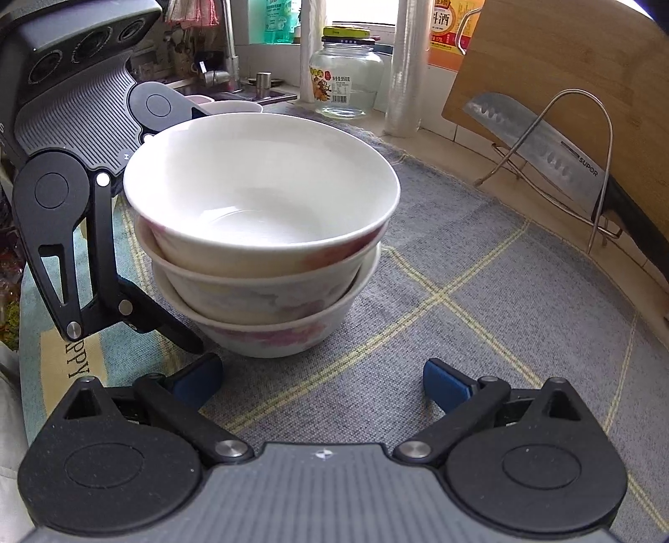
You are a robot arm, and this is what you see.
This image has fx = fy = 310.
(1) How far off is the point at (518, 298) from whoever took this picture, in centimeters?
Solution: 18.9
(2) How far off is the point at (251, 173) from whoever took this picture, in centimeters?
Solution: 15.9
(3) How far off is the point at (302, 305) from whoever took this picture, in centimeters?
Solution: 10.6
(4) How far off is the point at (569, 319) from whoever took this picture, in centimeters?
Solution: 17.6
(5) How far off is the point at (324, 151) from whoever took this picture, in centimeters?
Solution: 15.3
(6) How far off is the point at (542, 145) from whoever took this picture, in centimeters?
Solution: 22.3
